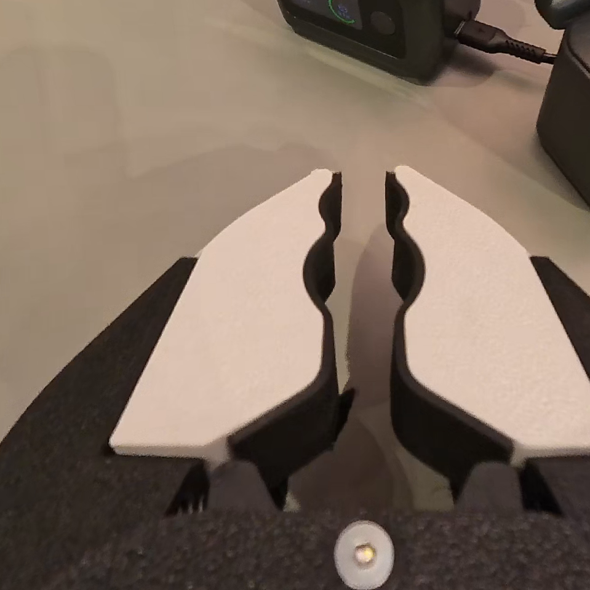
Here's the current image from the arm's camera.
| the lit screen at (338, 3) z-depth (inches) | 6.3 |
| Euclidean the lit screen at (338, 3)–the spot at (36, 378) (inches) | 6.5 |
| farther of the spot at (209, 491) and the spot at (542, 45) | spot at (542, 45) |
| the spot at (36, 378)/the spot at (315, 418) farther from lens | spot at (36, 378) |
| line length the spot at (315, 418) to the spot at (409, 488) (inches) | 3.3 |
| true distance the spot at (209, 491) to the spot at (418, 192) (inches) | 2.9 |
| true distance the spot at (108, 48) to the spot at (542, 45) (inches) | 7.4 |
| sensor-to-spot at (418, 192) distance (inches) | 4.3 |
